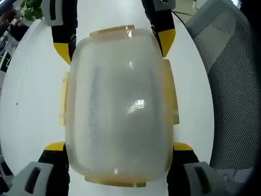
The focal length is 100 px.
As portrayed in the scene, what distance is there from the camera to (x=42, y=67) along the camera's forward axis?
20.5 cm

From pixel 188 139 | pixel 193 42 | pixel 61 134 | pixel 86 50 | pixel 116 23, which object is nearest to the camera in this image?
pixel 86 50

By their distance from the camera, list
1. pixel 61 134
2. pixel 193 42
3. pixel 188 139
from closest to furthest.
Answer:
pixel 188 139 → pixel 61 134 → pixel 193 42

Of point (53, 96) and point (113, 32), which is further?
point (53, 96)

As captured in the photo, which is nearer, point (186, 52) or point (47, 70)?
point (186, 52)

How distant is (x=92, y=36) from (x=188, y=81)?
172 millimetres

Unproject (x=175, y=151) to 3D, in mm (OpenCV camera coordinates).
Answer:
(44, 50, 79)

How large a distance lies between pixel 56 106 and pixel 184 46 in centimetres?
31.0

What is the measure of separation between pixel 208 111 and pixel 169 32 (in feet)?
0.50

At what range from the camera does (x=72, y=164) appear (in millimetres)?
70

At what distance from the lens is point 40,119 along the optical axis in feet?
0.56

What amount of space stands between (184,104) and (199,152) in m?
0.10

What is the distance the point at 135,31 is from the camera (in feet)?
0.34

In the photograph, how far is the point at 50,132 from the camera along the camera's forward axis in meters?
0.16

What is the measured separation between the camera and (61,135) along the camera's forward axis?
0.16 metres

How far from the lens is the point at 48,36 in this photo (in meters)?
0.24

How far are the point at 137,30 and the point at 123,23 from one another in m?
0.15

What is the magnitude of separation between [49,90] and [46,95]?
1.5 centimetres

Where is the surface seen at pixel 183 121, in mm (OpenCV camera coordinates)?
(88, 39, 146)

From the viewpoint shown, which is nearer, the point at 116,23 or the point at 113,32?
the point at 113,32

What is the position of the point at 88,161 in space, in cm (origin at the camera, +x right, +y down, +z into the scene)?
(-3.8, 6.1, 7.4)

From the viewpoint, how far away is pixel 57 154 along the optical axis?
0.191 feet

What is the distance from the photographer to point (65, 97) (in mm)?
87
